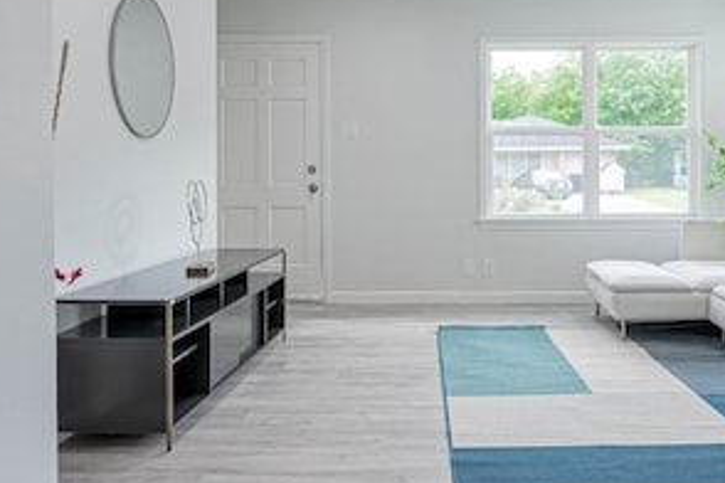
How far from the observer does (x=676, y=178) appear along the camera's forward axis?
618 centimetres

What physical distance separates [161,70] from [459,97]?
2.71 meters

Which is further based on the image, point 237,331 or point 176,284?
point 237,331

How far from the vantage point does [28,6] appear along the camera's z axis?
181 cm

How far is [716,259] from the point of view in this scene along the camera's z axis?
542 centimetres

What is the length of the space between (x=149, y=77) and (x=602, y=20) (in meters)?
3.72

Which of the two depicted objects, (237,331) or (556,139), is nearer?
(237,331)

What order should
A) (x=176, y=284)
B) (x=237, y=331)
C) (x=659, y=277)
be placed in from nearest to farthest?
(x=176, y=284) < (x=237, y=331) < (x=659, y=277)

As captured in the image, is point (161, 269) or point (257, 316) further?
point (257, 316)

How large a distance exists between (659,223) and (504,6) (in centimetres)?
216

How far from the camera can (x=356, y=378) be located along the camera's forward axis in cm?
413

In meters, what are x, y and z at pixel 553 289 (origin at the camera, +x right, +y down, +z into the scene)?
(1.55, 0.38, 6.23)

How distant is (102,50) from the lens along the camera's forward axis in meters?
3.58

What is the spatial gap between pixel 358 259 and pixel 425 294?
0.60m

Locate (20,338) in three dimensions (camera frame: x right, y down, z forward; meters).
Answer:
(-0.75, 0.21, 1.83)

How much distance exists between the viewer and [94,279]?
357 centimetres

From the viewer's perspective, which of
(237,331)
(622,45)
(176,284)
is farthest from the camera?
(622,45)

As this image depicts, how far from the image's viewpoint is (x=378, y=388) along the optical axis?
3941 mm

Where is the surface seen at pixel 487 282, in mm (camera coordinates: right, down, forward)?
(1020, 317, 6278)

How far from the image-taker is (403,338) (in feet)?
16.4

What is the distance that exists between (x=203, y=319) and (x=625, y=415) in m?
1.88

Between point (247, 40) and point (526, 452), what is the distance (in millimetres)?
4360

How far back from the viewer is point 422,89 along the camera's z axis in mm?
6193
